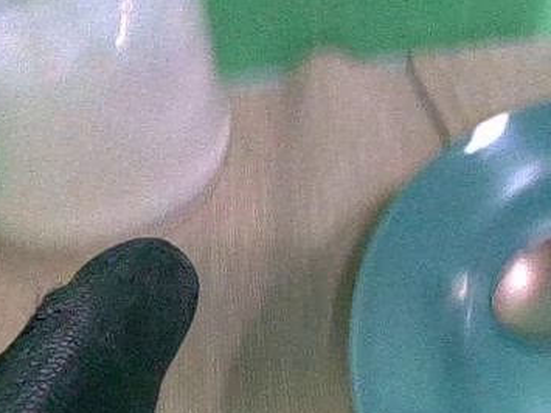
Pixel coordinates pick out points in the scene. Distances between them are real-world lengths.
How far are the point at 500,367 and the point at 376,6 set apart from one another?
0.175 m

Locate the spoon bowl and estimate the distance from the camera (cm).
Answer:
[550,286], 19.1 cm

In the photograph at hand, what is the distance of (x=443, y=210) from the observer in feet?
0.645

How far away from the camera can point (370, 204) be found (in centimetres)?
23.5

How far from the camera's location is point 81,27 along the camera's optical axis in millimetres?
177

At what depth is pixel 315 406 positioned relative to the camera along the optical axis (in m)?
0.181

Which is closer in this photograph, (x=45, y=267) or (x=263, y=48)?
(x=45, y=267)

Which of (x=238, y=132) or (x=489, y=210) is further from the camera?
(x=238, y=132)

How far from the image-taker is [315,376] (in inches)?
7.39

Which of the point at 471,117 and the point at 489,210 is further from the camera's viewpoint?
the point at 471,117

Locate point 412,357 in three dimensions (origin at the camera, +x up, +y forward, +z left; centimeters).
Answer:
(-4.1, 16.6, -3.7)

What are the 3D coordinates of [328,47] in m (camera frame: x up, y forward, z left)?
(0.074, 0.294, -0.025)

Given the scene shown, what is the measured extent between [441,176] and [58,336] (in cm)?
15.3

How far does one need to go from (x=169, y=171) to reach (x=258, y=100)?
8.3cm

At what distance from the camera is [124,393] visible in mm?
76

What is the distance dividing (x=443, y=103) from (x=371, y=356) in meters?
0.151

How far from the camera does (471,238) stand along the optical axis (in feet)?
0.645

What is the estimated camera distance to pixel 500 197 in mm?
205
